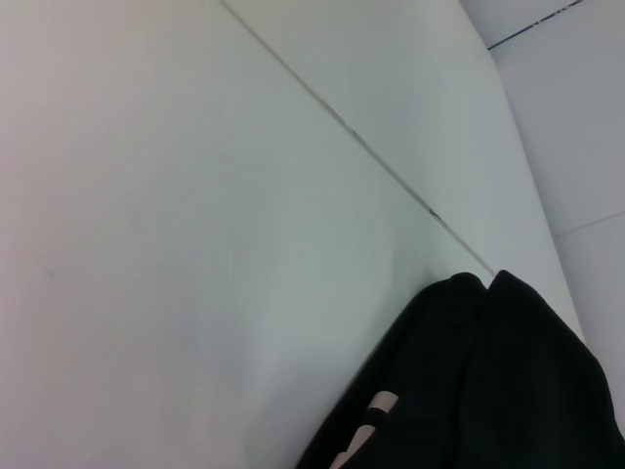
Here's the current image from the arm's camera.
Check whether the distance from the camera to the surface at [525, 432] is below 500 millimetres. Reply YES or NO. YES.
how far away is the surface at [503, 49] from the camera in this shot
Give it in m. Maybe 1.059 metres.
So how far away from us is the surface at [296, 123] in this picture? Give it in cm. It's about 30.5 centimetres away.
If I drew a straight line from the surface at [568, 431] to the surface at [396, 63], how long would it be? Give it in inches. Around 12.9 inches.
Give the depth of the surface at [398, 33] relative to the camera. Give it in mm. The camera is 543 millimetres from the surface at [398, 33].
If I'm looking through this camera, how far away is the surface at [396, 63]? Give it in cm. 50.1 centimetres or so.
